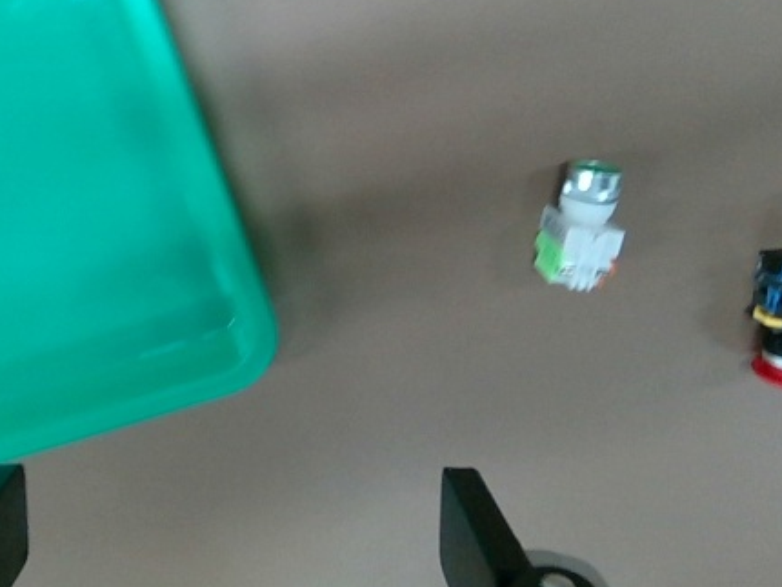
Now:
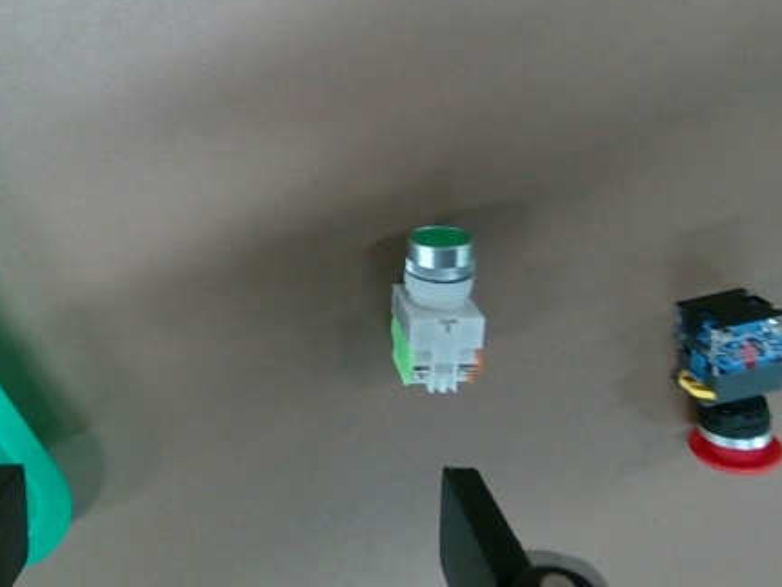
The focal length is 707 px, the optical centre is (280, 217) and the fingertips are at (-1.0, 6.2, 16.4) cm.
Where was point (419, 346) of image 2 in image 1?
[571, 250]
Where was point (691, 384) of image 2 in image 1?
[764, 315]
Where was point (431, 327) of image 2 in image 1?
[582, 236]
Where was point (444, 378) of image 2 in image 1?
[584, 279]
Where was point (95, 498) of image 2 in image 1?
[282, 352]
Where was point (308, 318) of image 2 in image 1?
[473, 225]
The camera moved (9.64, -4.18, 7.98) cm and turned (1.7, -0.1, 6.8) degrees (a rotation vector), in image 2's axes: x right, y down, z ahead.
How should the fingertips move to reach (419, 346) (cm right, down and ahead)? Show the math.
Same point in image 1: (571, 250)
Lens distortion: small
Corrected for the turn = (571, 250) rotated by (-1.7, 0.1, -6.8) degrees = (576, 236)
Parallax in x = 576 − 419 = 157 px
Pixels from centre = 576 − 280 = 296 px
Depth = (focal length × move right − pixels from centre × move ahead) ÷ parallax = (707 × 9.64 − 296 × 7.98) ÷ 157 = (6815.48 − 2362.08) ÷ 157 = 4453.4 ÷ 157 = 28.4 cm
Right of the camera = (x − centre x) × depth ÷ focal length = (419 − 280) × 28.4 ÷ 707 = 5.6 cm
Down from the camera = (y − centre y) × depth ÷ focal length = (346 − 217) × 28.4 ÷ 707 = 5.2 cm
From the fingertips = (right, down, depth) − fingertips = (5.6, 5.2, 28.4) − (-1.0, 6.2, 16.4) = (6.6, -1.0, 12.0) cm
If I closed now, would that point be between the fingertips? no
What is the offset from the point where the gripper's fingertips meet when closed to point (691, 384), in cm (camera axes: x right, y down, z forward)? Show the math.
Same point in image 1: (764, 315)
Lens distortion: small
Corrected for the turn = (764, 315) rotated by (-1.7, 0.1, -6.8) degrees = (777, 278)
Parallax in y = 278 − 384 = -106 px
Pixels from centre = 278 − 217 = 61 px
Depth = (focal length × move down − pixels from centre × move ahead) ÷ parallax = (707 × (-4.18) − 61 × 7.98) ÷ (-106) = (-2955.26 − 486.78) ÷ (-106) = -3442.04 ÷ (-106) = 32.5 cm
Right of the camera ≈ 19.1 cm
Down from the camera ≈ 7.8 cm
From the fingertips = (right, down, depth) − fingertips = (19.1, 7.8, 32.5) − (-1.0, 6.2, 16.4) = (20.1, 1.6, 16.1) cm
If I closed now, would that point be between the fingertips? no
